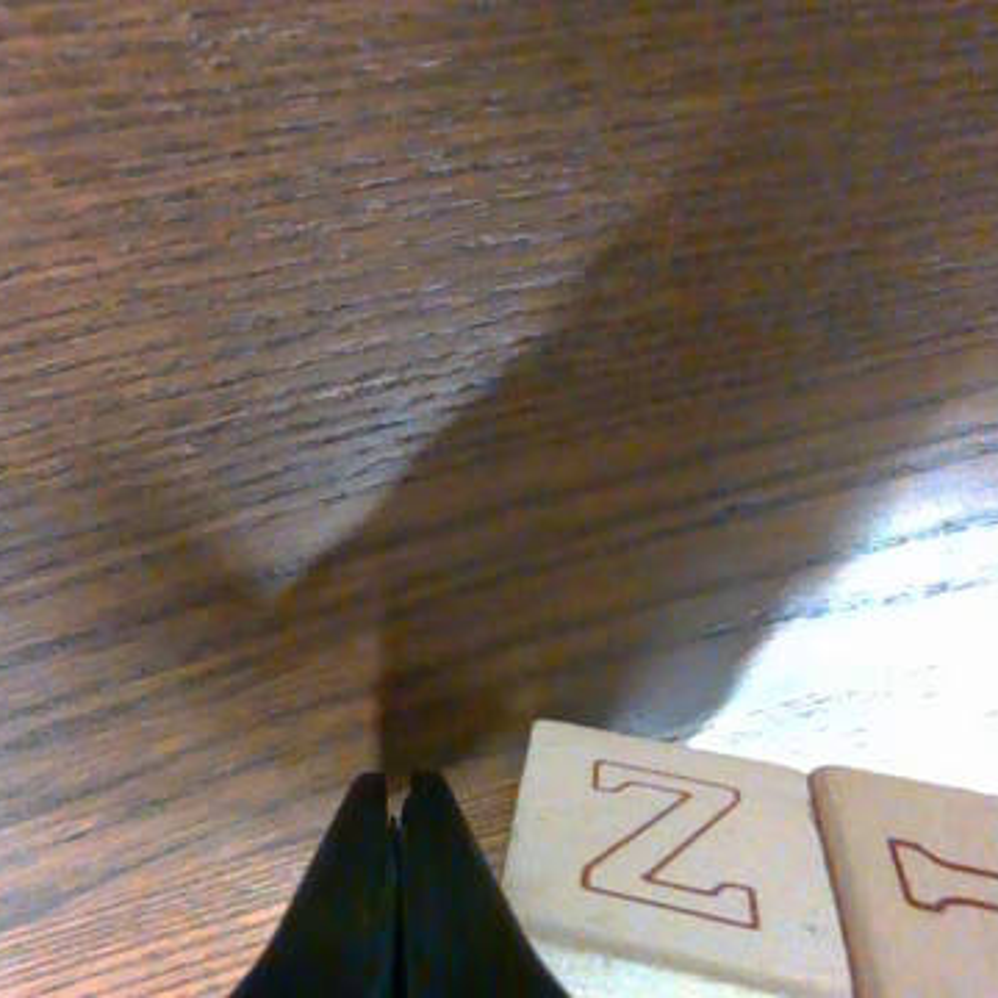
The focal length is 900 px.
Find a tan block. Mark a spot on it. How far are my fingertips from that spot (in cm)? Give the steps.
Where the fingertips would meet: pixel (401, 819), depth ≈ 9.5 cm
Tan block: pixel (669, 891), depth ≈ 8.3 cm
Ahead = object depth − fingertip depth = 8.3 − 9.5 = -1.2 cm
Right of the fingertips ≈ 2.5 cm
Down from the fingertips ≈ 0.3 cm
Distance = √(ahead² + right² + down²) = √((-1.2)² + 2.5² + 0.3²) = 2.8 cm
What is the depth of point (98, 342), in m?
0.073
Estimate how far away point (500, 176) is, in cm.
7.8
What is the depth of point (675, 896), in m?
0.083
